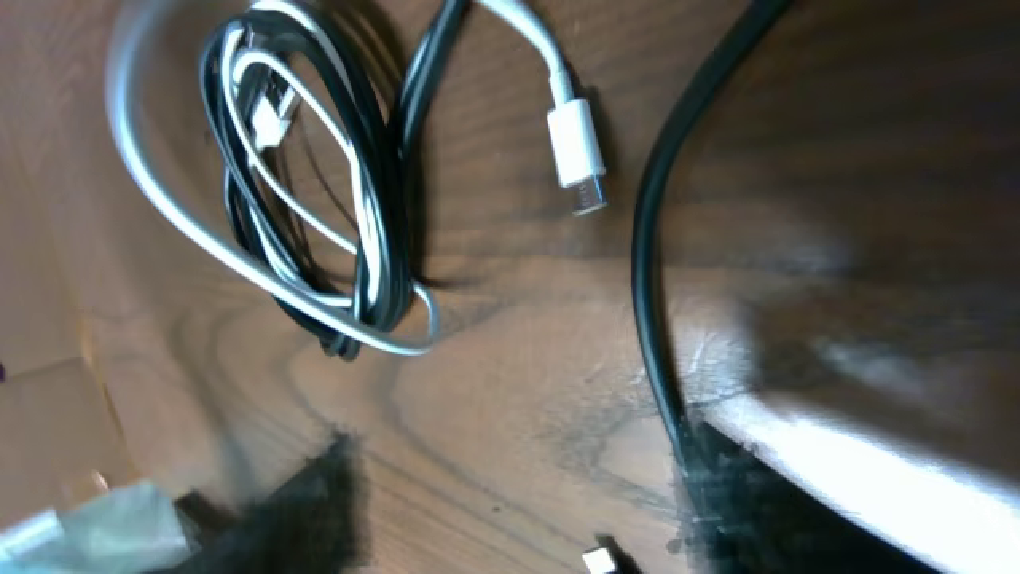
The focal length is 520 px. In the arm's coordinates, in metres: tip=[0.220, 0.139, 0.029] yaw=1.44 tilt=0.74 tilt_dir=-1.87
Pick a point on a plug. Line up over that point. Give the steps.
Plug: pixel (571, 126)
Going straight down, the gripper lands at: (625, 387)
Error right in the picture ≈ -0.014 m
Error up in the picture ≈ 0.061 m
Picture right, in the arm's axes = (cos(yaw), sin(yaw)) = (cos(1.44), sin(1.44)) = (0.130, 0.991)
Picture up, in the arm's axes = (-sin(yaw), cos(yaw)) = (-0.991, 0.130)
Move = error right * picture right + error up * picture up = -0.014 * (0.130, 0.991) + 0.061 * (-0.991, 0.130) = (-0.062, -0.006) m
New position = tip + move = (0.220, 0.139) + (-0.062, -0.006) = (0.158, 0.133) m
Length of the move = sqrt((-0.062)^2 + (-0.006)^2) = 0.062 m
Lined up to begin with (within 0.02 m)? 0.062 >= 0.02, so no
